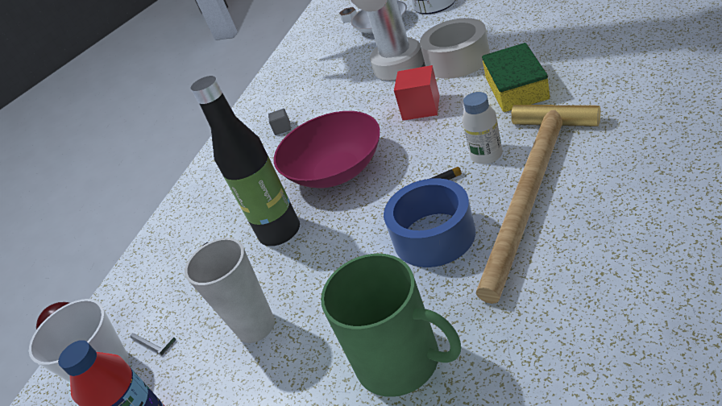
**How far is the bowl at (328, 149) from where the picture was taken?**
36.7 in.

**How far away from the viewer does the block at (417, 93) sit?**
35.8 in.

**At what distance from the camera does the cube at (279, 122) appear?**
39.5 in.

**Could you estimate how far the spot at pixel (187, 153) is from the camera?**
91.2 in.

